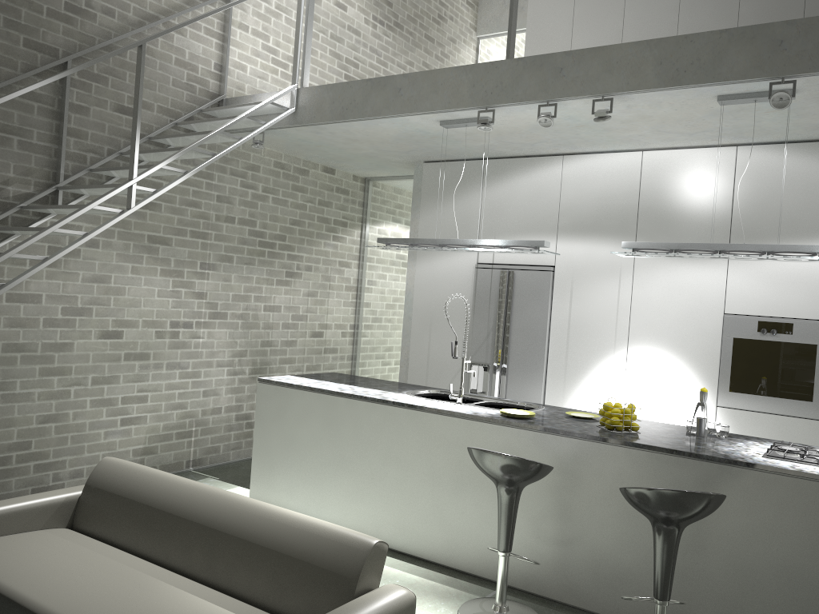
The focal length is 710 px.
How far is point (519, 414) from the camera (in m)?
4.376
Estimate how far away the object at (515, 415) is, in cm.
438.4
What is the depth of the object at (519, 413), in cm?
438.3
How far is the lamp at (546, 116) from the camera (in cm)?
458.0
